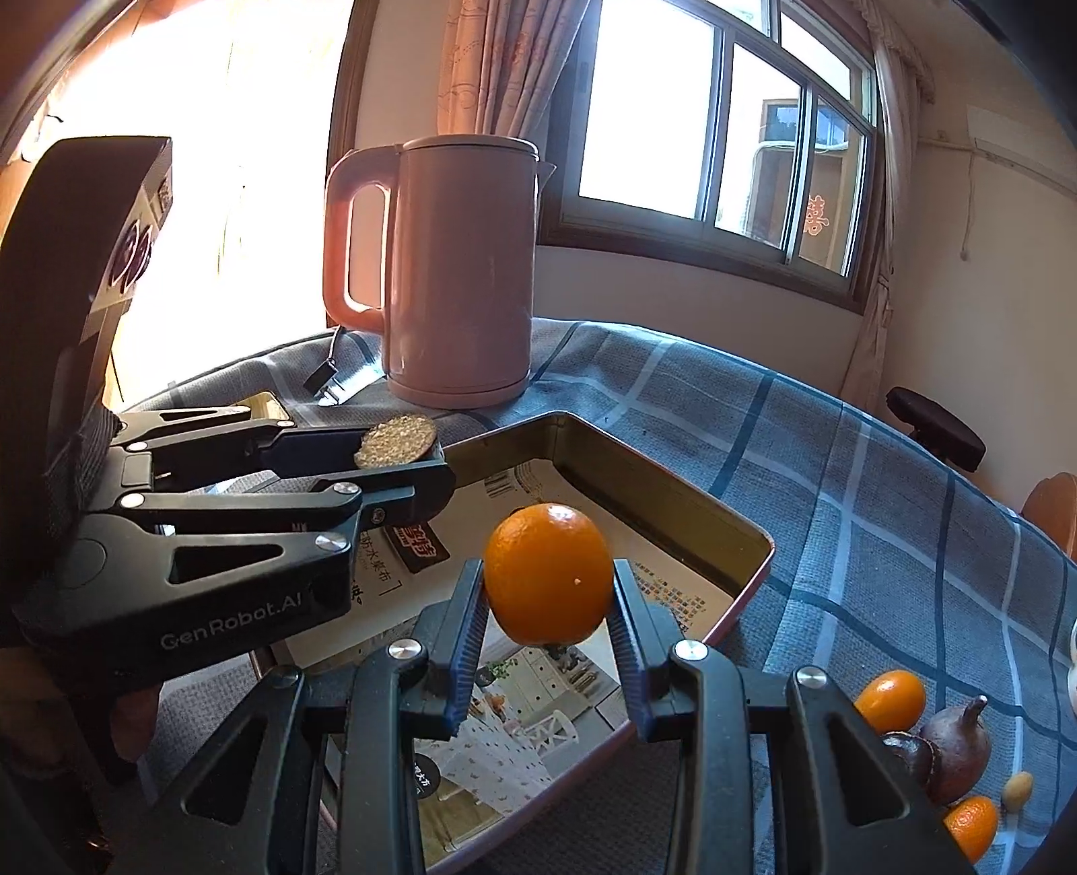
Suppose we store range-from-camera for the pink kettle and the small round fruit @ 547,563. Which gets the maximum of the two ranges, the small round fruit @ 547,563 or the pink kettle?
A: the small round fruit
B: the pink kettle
B
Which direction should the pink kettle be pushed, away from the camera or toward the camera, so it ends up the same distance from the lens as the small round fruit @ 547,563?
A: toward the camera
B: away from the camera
A
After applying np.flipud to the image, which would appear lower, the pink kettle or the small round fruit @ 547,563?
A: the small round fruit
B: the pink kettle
B
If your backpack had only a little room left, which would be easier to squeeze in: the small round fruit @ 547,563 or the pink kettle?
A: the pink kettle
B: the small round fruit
B
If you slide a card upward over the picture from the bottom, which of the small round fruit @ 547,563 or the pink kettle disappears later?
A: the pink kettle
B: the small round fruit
A
